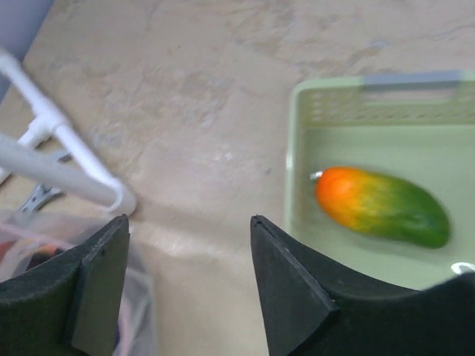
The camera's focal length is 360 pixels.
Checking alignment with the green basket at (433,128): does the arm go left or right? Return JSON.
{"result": "right"}
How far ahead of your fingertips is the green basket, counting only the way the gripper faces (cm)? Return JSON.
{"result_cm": 20.1}
